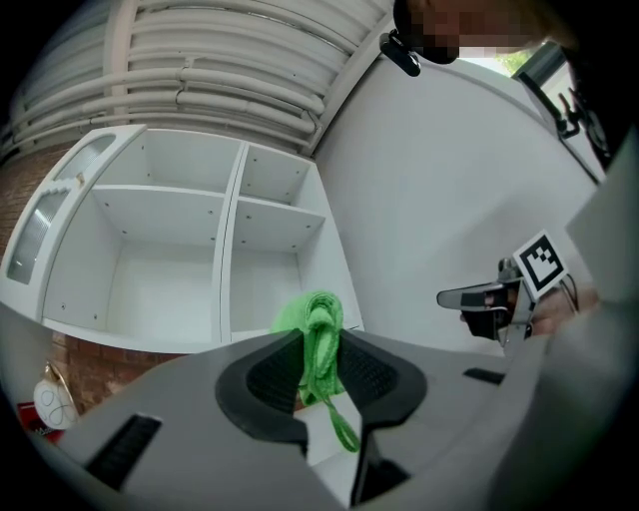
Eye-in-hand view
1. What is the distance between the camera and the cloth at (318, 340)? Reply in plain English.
Looking through the camera, the cloth at (318, 340) is about 9.9 cm away.
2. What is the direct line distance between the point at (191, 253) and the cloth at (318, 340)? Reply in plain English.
The point at (191, 253) and the cloth at (318, 340) are 52.7 cm apart.
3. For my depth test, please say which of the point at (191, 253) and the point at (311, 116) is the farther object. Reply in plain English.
Seen from the camera, of the point at (191, 253) and the point at (311, 116) the further one is the point at (311, 116).
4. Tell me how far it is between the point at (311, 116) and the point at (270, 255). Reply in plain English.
A string stretched from the point at (311, 116) to the point at (270, 255) would measure 131.1 cm.
